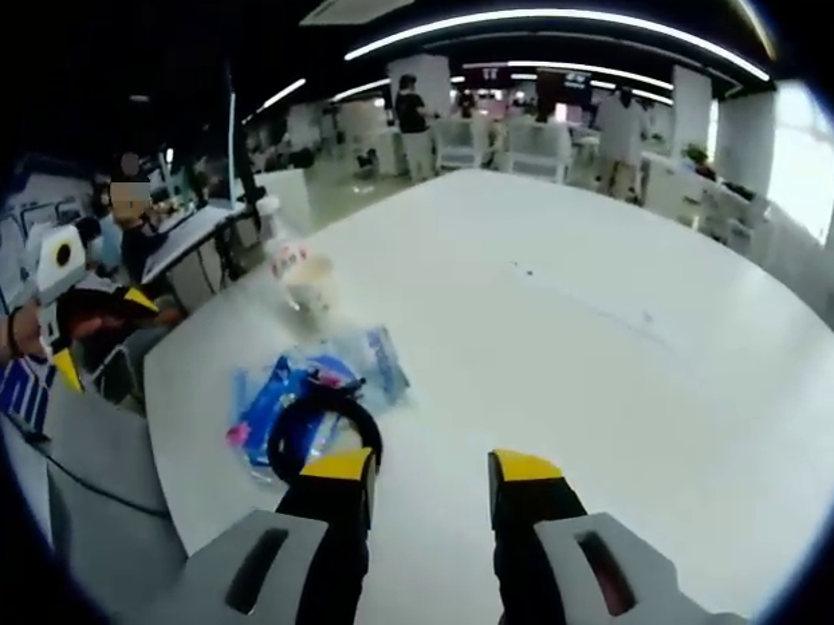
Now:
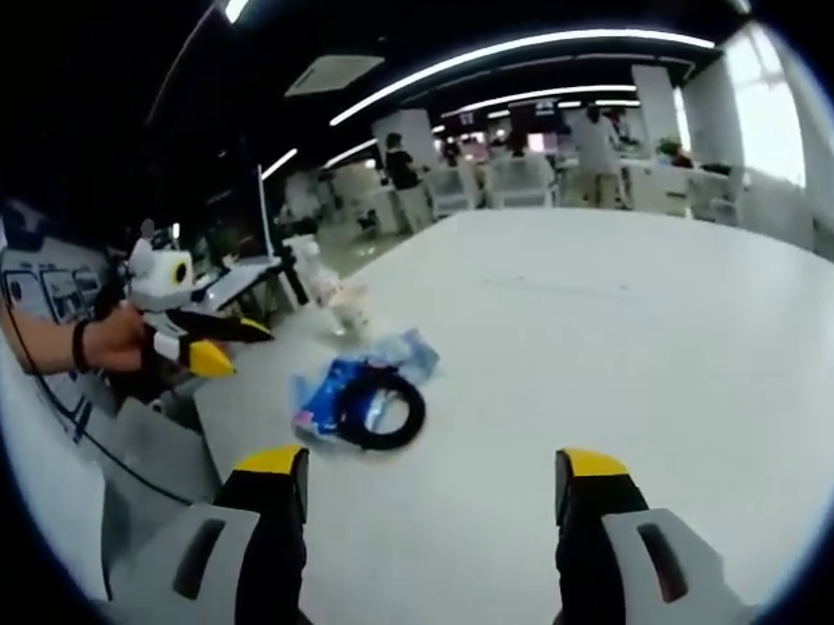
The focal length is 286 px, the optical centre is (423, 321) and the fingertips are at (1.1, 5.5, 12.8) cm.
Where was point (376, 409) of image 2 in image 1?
[322, 439]
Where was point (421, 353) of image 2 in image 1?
[387, 371]
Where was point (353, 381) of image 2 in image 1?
[297, 397]
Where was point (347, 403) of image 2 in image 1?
[288, 427]
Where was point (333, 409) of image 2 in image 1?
[270, 432]
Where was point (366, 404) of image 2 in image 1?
[310, 433]
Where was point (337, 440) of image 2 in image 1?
[271, 479]
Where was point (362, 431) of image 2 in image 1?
[302, 469]
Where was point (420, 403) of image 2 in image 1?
[375, 437]
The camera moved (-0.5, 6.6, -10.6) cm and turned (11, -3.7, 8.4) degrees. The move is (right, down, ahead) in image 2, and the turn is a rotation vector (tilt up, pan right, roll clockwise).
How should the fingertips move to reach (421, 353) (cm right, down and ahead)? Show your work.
Same point in image 1: (387, 371)
Lens distortion: small
Corrected for the turn = (387, 371) rotated by (-11, 3.7, -8.4) degrees = (416, 433)
Shift in y = 433 - 353 = 80 px
Pixels from centre = 433 - 321 = 112 px
Depth = (focal length * move down - pixels from centre * move ahead) / shift = (286 * 6.6 - 112 * (-10.6)) / 80 = (1887.6 - (-1187.2)) / 80 = 3074.8 / 80 = 38.4 cm
Right of the camera = (x - centre x) * depth / focal length = (421 - 423) * 38.4 / 286 = -0.3 cm
Down from the camera = (y - centre y) * depth / focal length = (353 - 321) * 38.4 / 286 = 4.3 cm
Offset = (right, down, depth) - fingertips = (-0.3, 4.3, 38.4) - (1.1, 5.5, 12.8) = (-1.4, -1.2, 25.6) cm
Would closing now pinch that exact spot? no
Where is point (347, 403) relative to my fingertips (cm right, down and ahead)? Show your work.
Same point in image 1: (288, 427)
Lens distortion: too large to triangulate
Depth by eye ~ 32.4 cm
Right of the camera ~ -9.0 cm
Down from the camera ~ 9.8 cm
Offset = (right, down, depth) - fingertips = (-9.0, 9.8, 32.4) - (1.1, 5.5, 12.8) = (-10.1, 4.3, 19.6) cm
Would closing now pinch that exact spot? no
